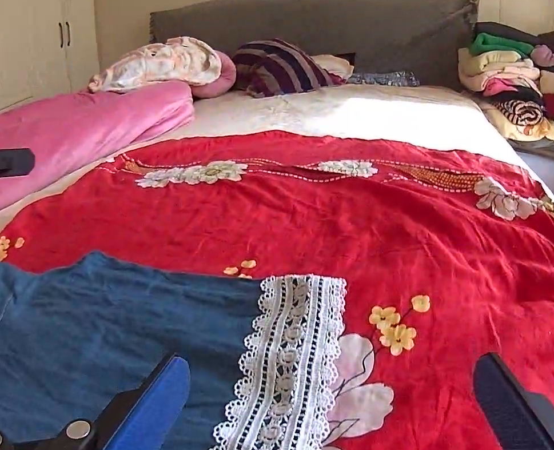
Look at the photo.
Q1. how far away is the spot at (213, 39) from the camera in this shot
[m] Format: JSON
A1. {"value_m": 2.118}

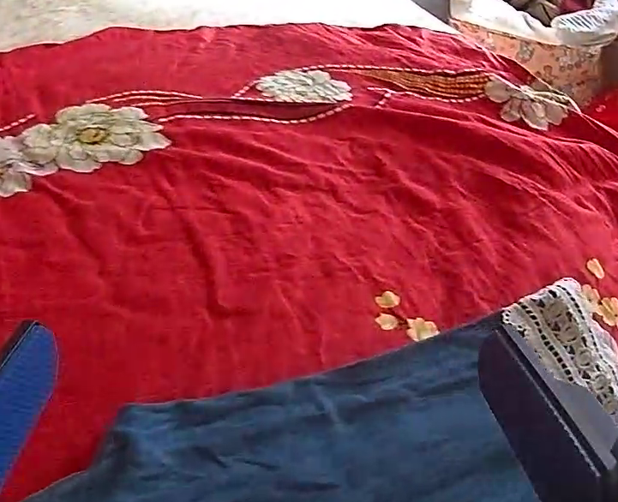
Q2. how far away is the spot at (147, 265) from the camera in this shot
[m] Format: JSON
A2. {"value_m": 0.335}

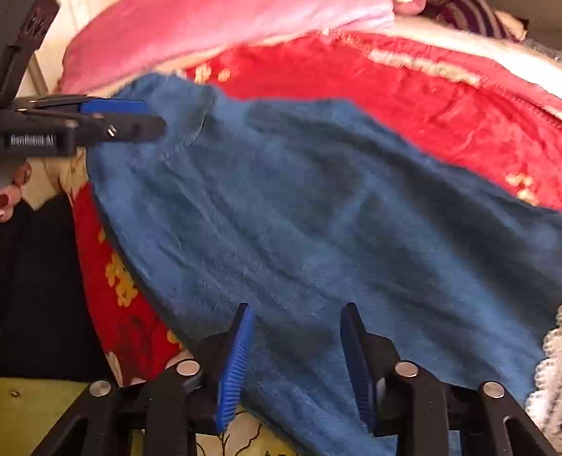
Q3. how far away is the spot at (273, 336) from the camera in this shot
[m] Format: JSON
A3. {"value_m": 0.133}

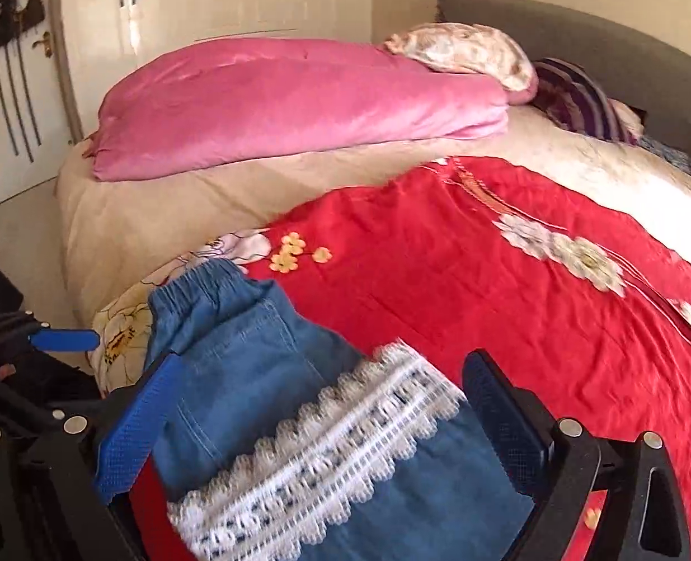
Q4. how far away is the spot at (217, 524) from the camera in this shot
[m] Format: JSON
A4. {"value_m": 0.160}

